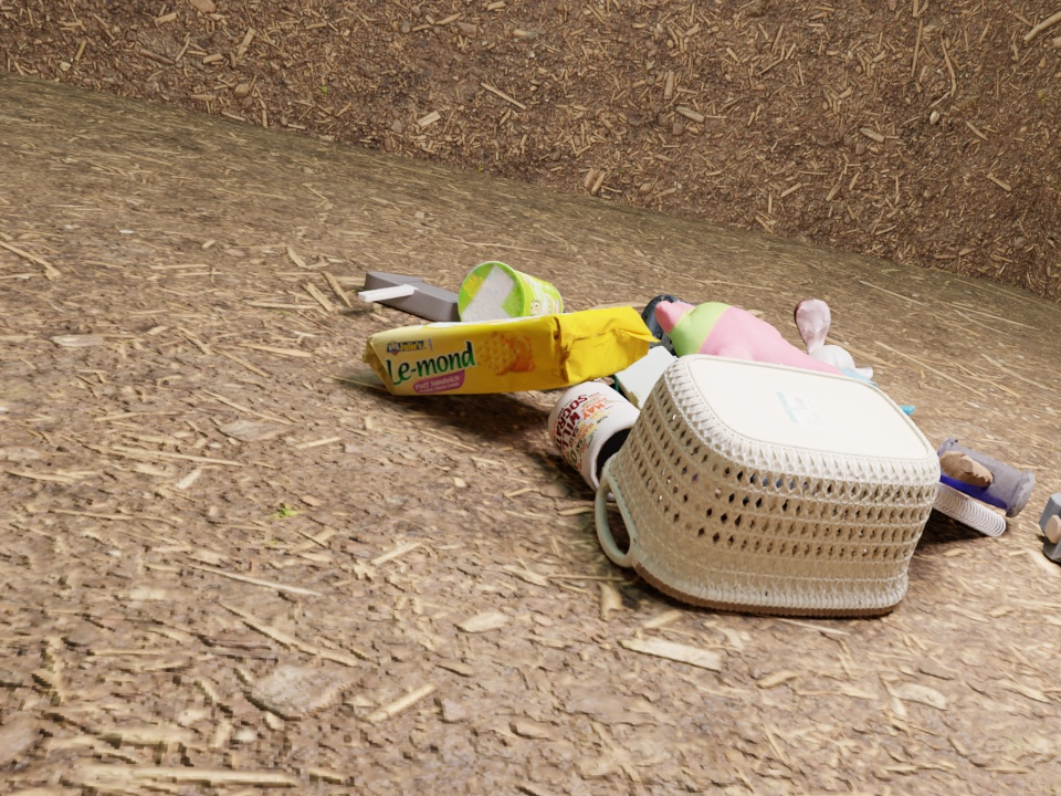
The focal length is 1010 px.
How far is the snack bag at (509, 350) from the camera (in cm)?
96.3
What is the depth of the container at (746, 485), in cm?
77.2
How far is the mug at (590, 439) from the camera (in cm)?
88.0
